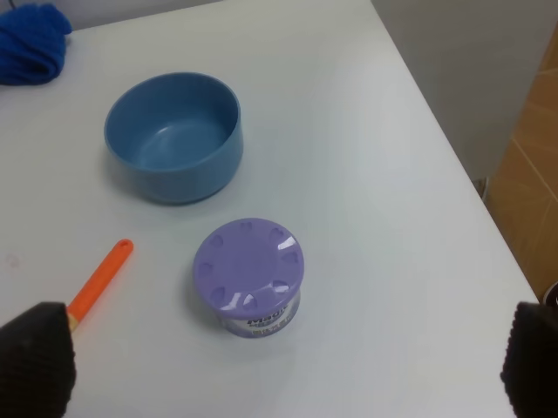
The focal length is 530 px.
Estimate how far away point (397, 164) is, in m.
0.479
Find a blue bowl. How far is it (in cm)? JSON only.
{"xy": [174, 134], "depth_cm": 49.7}
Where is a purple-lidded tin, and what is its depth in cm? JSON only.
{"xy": [251, 274], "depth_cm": 35.5}
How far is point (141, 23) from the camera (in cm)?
62.1
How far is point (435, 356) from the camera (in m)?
0.374
